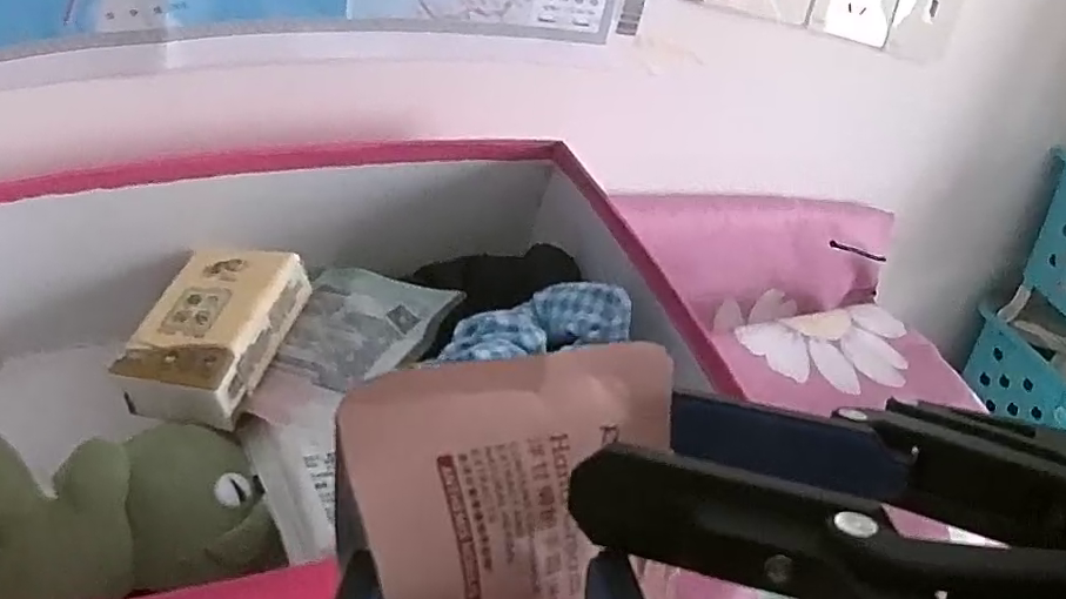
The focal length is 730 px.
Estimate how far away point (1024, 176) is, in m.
0.59
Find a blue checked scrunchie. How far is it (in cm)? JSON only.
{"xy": [538, 324], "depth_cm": 27.8}
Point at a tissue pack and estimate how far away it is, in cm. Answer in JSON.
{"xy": [209, 336], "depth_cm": 24.2}
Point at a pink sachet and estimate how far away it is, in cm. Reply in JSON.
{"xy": [480, 524], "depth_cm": 12.1}
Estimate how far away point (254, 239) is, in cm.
29.1
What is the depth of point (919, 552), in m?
0.09
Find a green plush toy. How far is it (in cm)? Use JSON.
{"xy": [92, 512], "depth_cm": 18.4}
